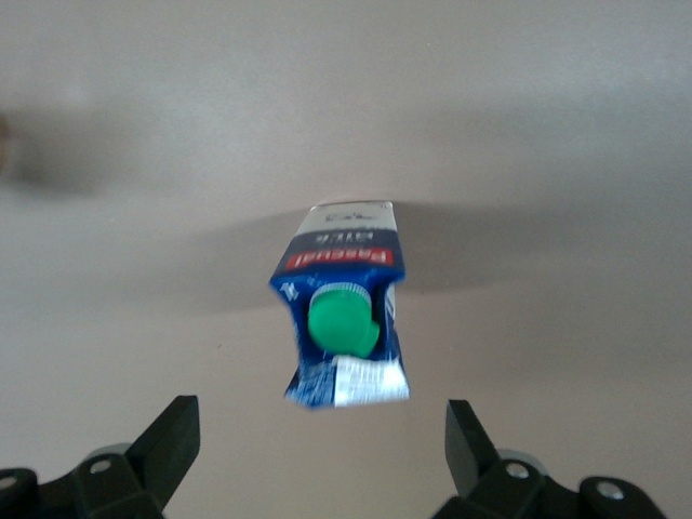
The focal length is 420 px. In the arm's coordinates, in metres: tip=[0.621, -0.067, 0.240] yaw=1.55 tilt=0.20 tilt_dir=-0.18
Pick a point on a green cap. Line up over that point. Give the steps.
Green cap: pixel (342, 329)
Spot straight below the gripper: (331, 361)
Gap right in the picture ≈ 0.007 m
Gap up in the picture ≈ 0.020 m
Picture right, in the arm's axes = (cos(yaw), sin(yaw)) = (cos(1.55), sin(1.55)) = (0.021, 1.000)
Picture up, in the arm's axes = (-sin(yaw), cos(yaw)) = (-1.000, 0.021)
Move = gap right × picture right + gap up × picture up = 0.007 × (0.021, 1.000) + 0.020 × (-1.000, 0.021) = (-0.020, 0.007) m
New position = tip + move = (0.621, -0.067) + (-0.020, 0.007) = (0.601, -0.060) m
Length of the move = √((-0.020)² + 0.007²) = 0.021 m
Lined up already (within 0.02 m)? 0.021 ≥ 0.02, so no
